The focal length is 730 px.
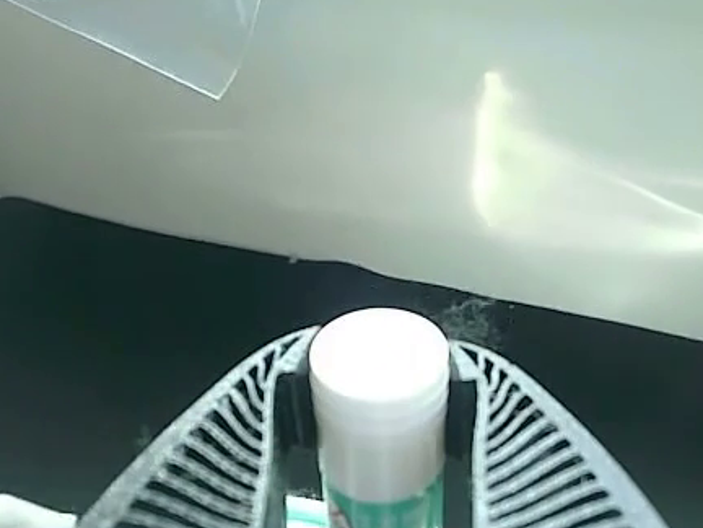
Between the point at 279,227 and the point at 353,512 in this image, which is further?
the point at 279,227

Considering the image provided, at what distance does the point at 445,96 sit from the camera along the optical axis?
409mm

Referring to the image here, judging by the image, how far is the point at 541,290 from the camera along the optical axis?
19.22 inches

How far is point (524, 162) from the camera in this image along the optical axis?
0.418 meters

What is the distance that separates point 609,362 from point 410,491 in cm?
39.4

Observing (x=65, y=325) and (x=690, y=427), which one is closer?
(x=690, y=427)

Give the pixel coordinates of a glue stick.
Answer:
[378, 411]

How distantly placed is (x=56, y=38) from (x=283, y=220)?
0.643 ft

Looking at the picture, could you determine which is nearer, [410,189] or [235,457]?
[235,457]

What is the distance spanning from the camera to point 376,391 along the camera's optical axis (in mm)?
113

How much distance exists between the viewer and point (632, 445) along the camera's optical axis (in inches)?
16.74

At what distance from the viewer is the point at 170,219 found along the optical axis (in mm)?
615

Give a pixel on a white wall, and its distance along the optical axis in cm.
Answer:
[541,140], 40.2 cm

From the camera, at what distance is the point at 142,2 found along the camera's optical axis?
46.4cm

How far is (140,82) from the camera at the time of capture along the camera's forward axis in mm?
516

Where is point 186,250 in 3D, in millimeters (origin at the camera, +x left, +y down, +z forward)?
(145, -13, 669)

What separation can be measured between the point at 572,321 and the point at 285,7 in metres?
0.288

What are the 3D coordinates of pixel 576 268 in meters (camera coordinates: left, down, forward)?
(-0.144, 0.003, 0.459)

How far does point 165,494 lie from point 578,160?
34.9cm
